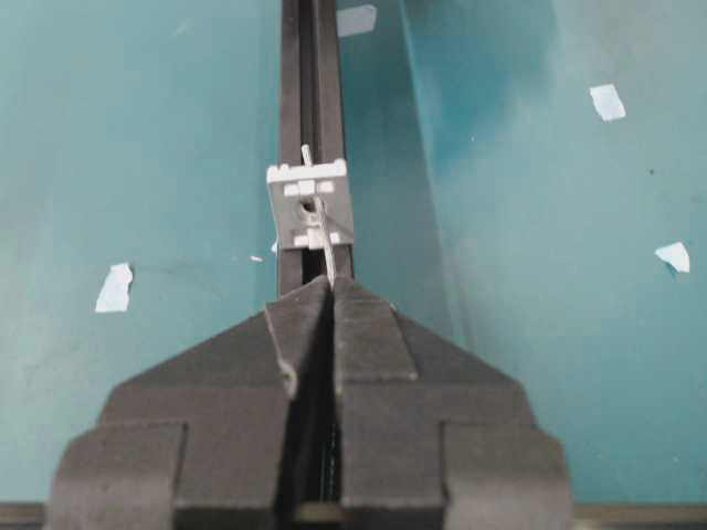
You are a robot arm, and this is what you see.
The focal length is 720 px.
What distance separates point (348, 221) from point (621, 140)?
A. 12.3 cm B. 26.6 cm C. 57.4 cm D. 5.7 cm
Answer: A. 12.3 cm
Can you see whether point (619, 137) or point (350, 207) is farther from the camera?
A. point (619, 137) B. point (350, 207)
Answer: A. point (619, 137)
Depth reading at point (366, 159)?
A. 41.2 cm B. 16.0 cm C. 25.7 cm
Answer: C. 25.7 cm
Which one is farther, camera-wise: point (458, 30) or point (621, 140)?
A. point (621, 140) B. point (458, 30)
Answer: B. point (458, 30)
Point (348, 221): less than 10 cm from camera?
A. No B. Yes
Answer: A. No
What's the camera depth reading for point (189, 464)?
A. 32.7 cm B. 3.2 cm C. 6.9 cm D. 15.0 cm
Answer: C. 6.9 cm
